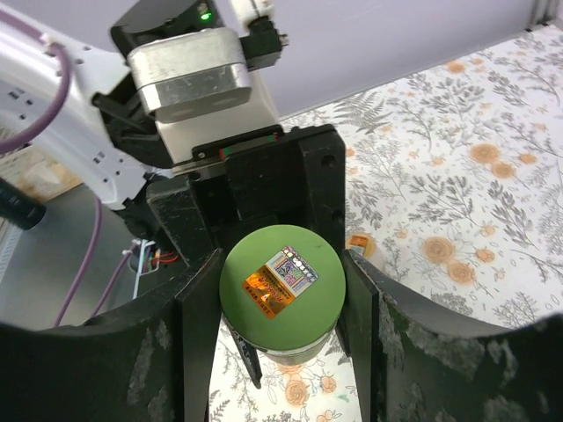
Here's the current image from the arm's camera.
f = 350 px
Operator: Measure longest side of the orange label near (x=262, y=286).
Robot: 17 mm
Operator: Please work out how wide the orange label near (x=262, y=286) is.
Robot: 12 mm
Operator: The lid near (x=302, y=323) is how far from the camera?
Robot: 125 mm
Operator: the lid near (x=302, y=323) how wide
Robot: 36 mm
